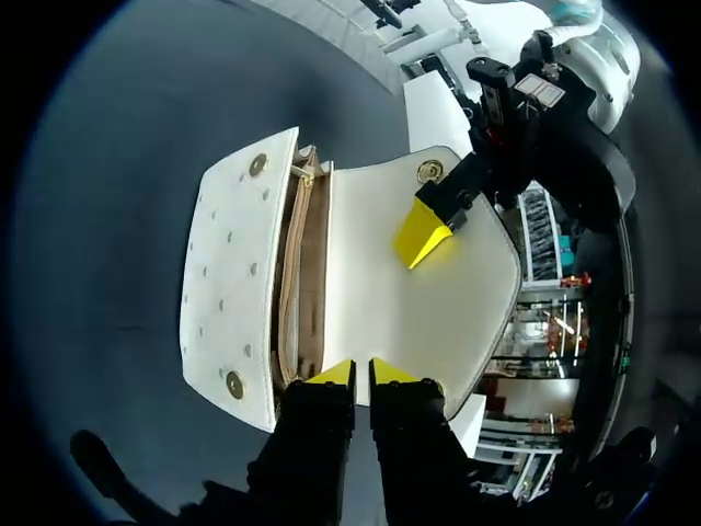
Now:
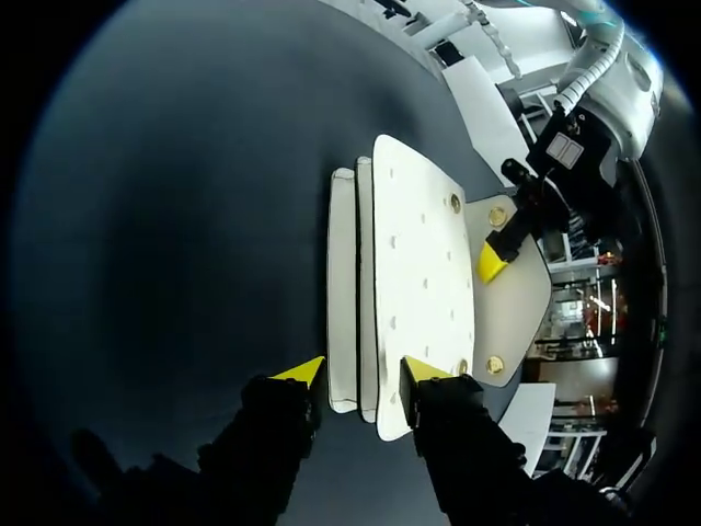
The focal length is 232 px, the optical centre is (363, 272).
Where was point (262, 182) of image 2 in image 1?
[179, 180]
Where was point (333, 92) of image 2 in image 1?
[253, 108]
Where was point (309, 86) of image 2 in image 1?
[233, 104]
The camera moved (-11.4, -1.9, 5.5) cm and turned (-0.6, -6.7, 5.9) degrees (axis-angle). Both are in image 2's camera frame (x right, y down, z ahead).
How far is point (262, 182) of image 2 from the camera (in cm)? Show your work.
Match in image 1: (179, 180)
Lens distortion: too large to triangulate
Depth by eye ≈ 13.9 cm
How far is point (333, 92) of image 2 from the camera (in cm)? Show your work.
Match in image 1: (253, 108)
Lens distortion: too large to triangulate
Depth by eye ≈ 19.3 cm
